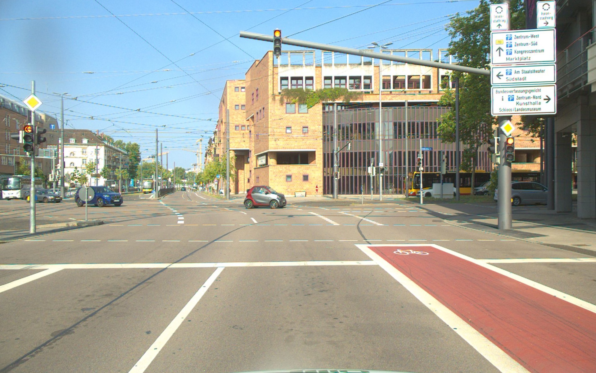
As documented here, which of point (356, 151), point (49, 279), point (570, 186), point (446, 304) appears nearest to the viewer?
point (446, 304)

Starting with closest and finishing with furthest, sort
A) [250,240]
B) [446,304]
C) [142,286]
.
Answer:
[446,304] < [142,286] < [250,240]

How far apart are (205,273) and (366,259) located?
11.4 feet

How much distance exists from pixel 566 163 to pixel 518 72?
9812 millimetres

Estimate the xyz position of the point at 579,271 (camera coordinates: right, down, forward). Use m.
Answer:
(5.04, 1.52, 9.15)

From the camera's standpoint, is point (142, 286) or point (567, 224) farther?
point (567, 224)

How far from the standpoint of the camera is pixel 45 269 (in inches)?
346

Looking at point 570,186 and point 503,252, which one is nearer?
point 503,252

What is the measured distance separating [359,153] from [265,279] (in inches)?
2719

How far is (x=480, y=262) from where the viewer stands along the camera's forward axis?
10.1 metres

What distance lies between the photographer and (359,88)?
241ft

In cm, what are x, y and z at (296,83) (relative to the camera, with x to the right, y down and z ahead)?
(-86, -1402, 7361)

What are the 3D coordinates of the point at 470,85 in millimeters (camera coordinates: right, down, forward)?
(12603, -7020, 37615)

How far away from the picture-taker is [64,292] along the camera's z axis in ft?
23.0

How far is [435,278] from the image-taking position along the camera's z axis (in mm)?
8334

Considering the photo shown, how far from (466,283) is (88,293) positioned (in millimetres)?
5627

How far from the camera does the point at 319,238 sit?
1465 centimetres

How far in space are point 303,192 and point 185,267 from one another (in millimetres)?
61720

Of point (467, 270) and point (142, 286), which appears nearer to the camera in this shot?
point (142, 286)

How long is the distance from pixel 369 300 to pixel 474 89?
109ft

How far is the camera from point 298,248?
12.3m

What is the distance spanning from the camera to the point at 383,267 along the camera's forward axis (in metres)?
9.38

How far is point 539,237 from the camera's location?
15.1 metres
